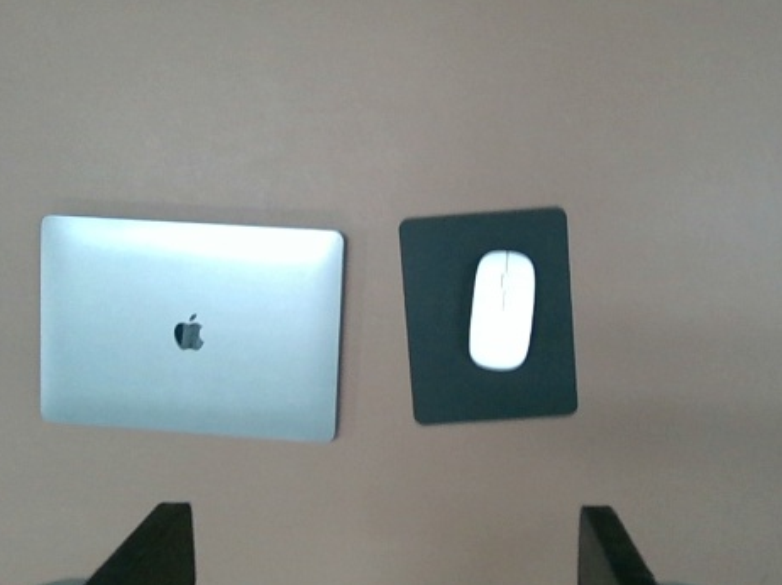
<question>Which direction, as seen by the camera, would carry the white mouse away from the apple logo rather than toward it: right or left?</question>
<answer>Right</answer>
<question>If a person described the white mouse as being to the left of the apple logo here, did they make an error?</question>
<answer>Yes</answer>
